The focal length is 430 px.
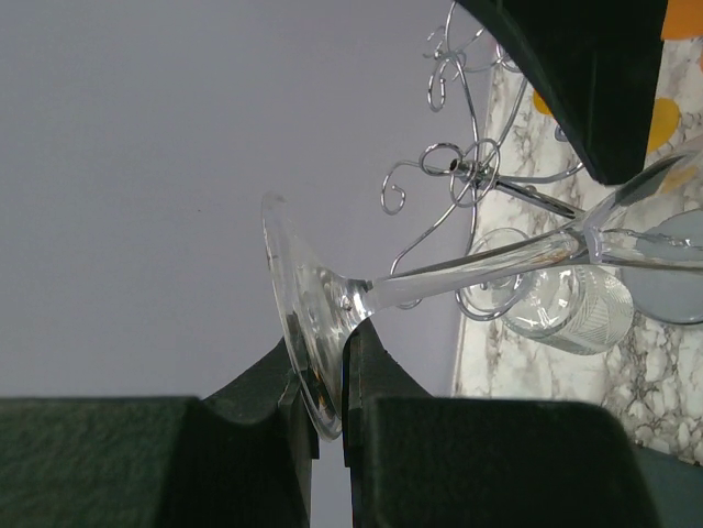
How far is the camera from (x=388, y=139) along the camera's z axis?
0.784 meters

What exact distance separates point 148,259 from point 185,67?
29.0cm

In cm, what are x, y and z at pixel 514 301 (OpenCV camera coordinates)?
(9.8, 2.0, 26.5)

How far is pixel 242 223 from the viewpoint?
0.657 meters

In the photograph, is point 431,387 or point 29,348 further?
point 431,387

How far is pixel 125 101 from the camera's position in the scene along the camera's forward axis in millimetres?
596

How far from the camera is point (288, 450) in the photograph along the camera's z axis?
0.189 ft

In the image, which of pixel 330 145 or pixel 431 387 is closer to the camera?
pixel 330 145

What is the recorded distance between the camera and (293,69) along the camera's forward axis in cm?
71.3

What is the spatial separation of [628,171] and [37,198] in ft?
2.093

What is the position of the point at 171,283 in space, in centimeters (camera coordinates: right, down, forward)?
(-25.9, 2.0, 60.8)

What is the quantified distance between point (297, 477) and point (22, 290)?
2.025ft

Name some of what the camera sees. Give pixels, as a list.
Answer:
- wine glass (461, 271)

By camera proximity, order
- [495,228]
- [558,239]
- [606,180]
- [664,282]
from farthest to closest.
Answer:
[495,228]
[664,282]
[606,180]
[558,239]

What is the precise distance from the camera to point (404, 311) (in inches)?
30.45

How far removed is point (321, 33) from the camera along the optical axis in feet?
2.432

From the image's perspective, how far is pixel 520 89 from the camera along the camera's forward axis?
79.8cm

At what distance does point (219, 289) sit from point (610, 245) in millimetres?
586
